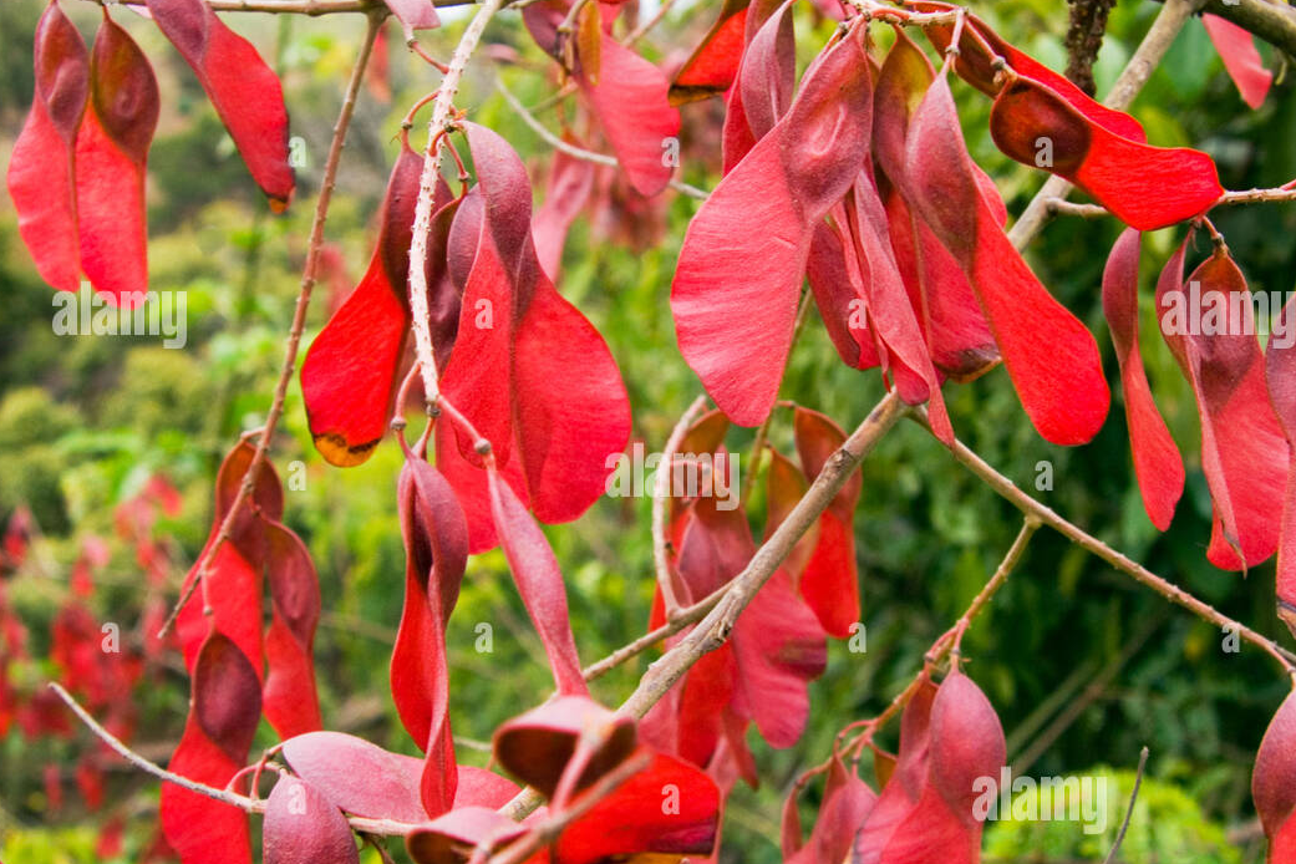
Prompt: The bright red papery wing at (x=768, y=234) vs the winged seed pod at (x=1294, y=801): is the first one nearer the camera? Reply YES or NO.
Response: YES.

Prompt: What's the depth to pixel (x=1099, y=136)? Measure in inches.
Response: 9.7 in.

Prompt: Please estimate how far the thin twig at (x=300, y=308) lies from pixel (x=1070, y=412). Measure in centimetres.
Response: 13.9 cm.

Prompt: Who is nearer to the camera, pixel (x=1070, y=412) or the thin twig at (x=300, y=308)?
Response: Pixel (x=1070, y=412).

